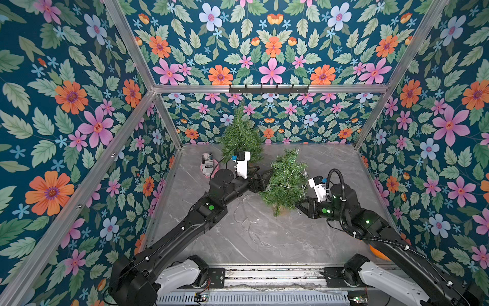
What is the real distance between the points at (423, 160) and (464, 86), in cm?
29.4
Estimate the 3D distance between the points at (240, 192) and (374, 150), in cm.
90.5
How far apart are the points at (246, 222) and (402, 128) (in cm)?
86.9
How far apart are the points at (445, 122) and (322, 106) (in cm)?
52.2
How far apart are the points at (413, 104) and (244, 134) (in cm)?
75.9
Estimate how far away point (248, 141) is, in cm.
83.8
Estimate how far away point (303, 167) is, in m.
0.700
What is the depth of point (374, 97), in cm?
100.2
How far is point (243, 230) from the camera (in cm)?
88.1
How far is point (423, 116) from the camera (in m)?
0.771
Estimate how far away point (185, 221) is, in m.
0.502
